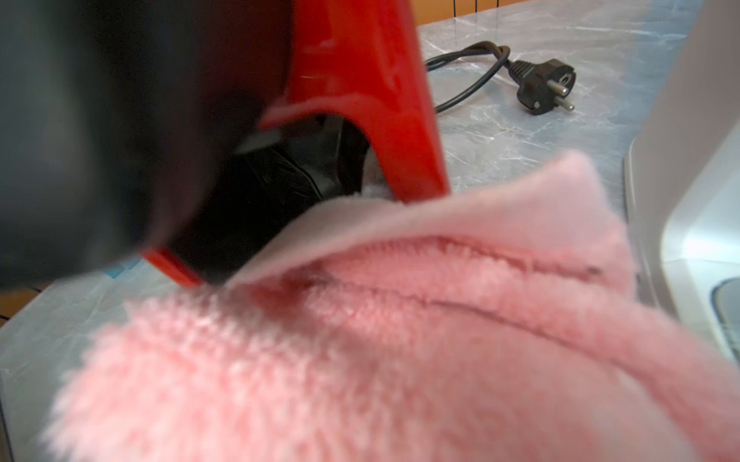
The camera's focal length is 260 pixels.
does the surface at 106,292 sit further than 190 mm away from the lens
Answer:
yes
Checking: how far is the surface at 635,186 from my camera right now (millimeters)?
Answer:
149 mm
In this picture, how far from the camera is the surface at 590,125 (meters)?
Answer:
0.205 m
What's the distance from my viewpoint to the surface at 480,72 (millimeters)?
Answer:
313 mm
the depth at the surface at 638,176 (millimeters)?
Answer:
148 mm
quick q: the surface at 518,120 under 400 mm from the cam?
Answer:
yes
